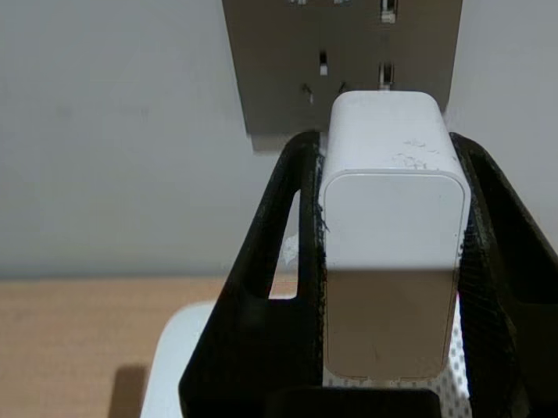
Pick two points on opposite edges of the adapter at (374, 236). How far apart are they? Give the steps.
Actual size ≈ 2.4 cm
Edges: (324, 236), (463, 236)
Apparent size = 463 − 324 = 139 px
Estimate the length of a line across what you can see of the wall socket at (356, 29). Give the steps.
Actual size ≈ 8.0 cm
Edges: (228, 36), (459, 25)
Apparent size = √((459 − 228)² + (36 − 25)²) = 231 px
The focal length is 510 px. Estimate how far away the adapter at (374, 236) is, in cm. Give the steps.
Depth = focal length × actual size / apparent size = 510 × 2.4 / 139 = 8.8 cm
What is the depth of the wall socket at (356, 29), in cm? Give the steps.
Depth = focal length × actual size / apparent size = 510 × 8.0 / 231 = 17.7 cm
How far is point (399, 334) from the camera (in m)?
0.101
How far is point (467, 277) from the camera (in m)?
0.089
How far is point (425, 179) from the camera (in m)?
0.082
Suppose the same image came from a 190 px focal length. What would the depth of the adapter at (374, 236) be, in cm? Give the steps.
Depth = focal length × actual size / apparent size = 190 × 2.4 / 139 = 3.3 cm
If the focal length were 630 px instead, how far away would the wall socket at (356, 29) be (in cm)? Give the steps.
Depth = focal length × actual size / apparent size = 630 × 8.0 / 231 = 21.8 cm
